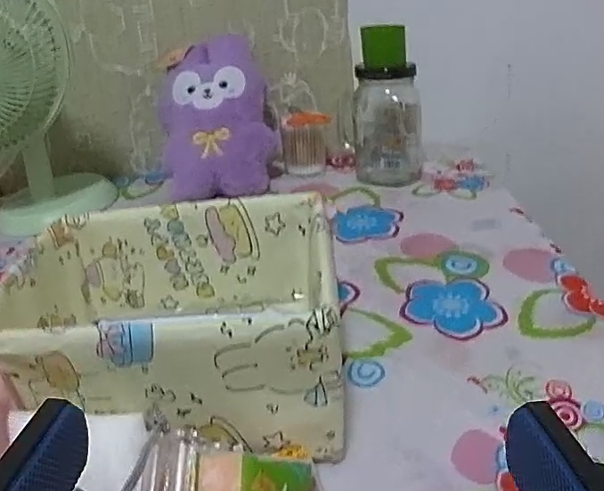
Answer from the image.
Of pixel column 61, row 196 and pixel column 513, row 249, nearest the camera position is pixel column 513, row 249.
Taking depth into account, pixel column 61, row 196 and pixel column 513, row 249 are 54.1 cm apart.
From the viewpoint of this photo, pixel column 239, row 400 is 25.2 cm away.
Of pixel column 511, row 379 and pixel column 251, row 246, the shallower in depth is pixel column 511, row 379.
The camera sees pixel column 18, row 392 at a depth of 25.0 cm.
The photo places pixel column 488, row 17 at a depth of 68.8 cm.
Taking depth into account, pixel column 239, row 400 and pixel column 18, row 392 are 11.7 cm apart.
